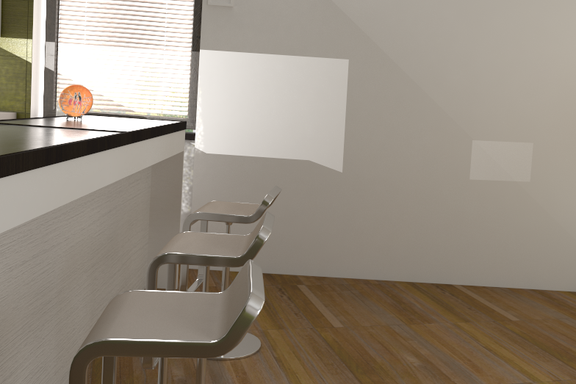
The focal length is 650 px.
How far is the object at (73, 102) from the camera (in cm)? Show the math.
Endpoints: (58, 100), (93, 100)
True size ≈ 19.1 cm
Size in the image = 93 - 58 = 35 px
Distance = focal length · true size / size in the image = 650 · 19.1 / 35 = 354.7 cm
